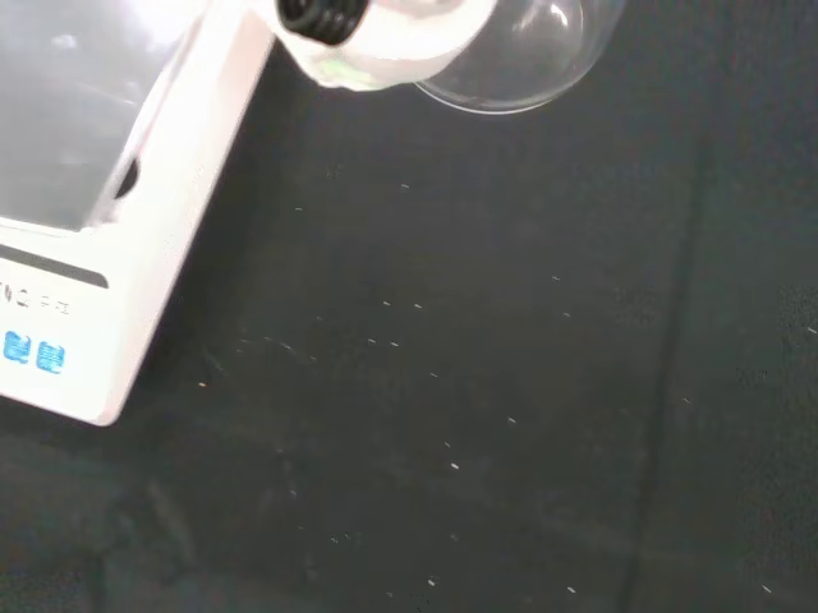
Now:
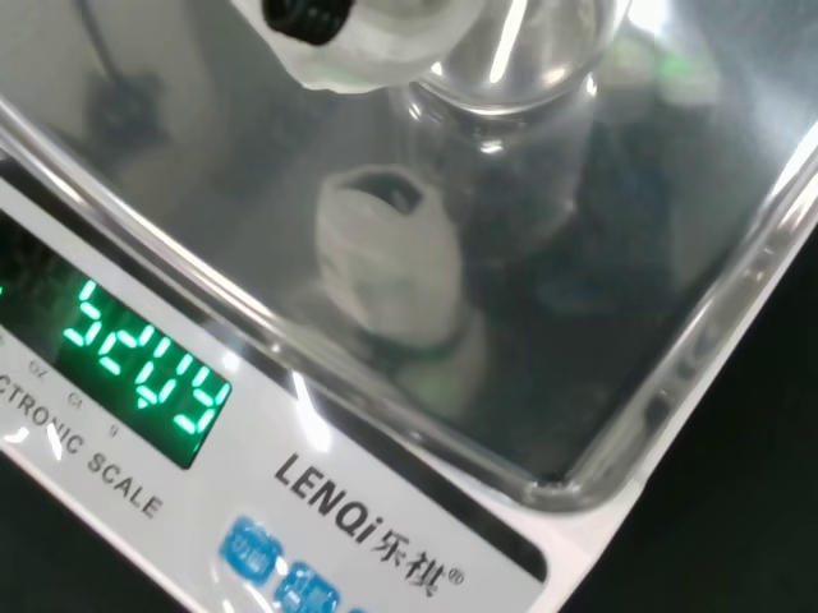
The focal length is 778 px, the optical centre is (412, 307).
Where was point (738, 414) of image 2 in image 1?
[238, 215]
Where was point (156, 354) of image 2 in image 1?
out of view
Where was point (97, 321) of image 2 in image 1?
out of view
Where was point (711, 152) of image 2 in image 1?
[128, 83]
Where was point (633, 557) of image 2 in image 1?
[199, 296]
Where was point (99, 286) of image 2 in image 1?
out of view
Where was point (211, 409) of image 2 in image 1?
out of view
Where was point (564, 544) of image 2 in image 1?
[110, 267]
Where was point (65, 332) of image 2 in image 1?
out of view
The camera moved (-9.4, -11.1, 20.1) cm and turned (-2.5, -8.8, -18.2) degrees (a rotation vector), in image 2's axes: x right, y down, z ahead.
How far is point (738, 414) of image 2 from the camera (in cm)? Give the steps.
Match in image 1: (238, 215)
Lens distortion: small
Without the rotation = (238, 215) rotated by (2.5, 8.8, 18.2) degrees = (399, 152)
Disparity in x = 399 - 738 = -339 px
Pixels from centre = 399 - 412 = -13 px
Depth = (focal length × move right - pixels from centre × move ahead) / disparity = (778 × (-9.4) - (-13) × 20.1) / (-339) = (-7313.2 - (-261.3)) / (-339) = -7051.9 / (-339) = 20.8 cm
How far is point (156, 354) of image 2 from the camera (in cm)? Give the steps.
Match in image 1: out of view, so can't triangulate
Depth by eye ≈ 18.1 cm
